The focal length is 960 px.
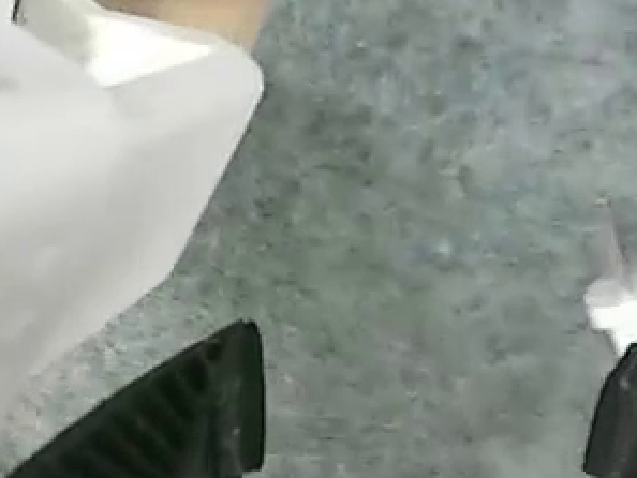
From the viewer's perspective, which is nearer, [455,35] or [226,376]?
[226,376]

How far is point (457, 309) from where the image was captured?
0.170 metres

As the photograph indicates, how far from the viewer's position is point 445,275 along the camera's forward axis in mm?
168

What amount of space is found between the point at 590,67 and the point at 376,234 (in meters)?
0.046

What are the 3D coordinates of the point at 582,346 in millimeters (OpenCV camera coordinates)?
(45, 18, 165)

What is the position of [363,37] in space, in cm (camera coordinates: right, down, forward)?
(0.8, -3.4, 16.0)

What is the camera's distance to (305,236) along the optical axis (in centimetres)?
17.4

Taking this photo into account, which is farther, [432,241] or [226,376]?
[432,241]

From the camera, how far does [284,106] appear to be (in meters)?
0.168

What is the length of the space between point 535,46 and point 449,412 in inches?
2.66

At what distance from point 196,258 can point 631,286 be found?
0.078 meters

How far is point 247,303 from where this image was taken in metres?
0.182

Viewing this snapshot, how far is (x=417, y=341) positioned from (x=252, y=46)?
60mm

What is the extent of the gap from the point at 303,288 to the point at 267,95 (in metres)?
0.036

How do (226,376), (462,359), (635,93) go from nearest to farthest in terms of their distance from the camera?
(226,376) → (635,93) → (462,359)

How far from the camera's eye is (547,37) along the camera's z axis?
0.495 feet

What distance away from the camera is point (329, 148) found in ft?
0.550

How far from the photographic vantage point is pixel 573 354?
0.543 feet

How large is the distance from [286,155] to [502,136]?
38mm

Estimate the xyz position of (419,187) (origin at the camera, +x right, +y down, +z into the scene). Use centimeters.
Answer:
(1.7, -0.9, 16.5)

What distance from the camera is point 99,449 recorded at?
10.4 centimetres

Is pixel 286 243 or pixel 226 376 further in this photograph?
pixel 286 243

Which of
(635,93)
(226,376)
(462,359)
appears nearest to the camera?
(226,376)
